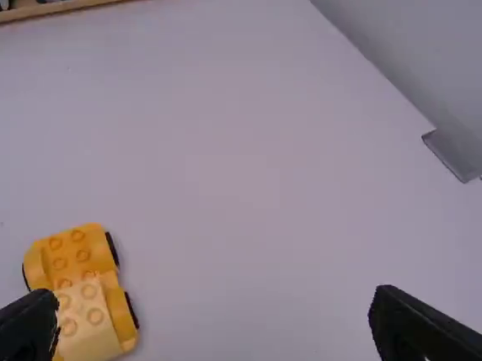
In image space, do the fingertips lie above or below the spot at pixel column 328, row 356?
Above
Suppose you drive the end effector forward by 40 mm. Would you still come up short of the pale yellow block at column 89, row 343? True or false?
True
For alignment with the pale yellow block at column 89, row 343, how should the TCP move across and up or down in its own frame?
74 mm left and 96 mm down
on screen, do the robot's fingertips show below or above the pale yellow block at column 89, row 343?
Above
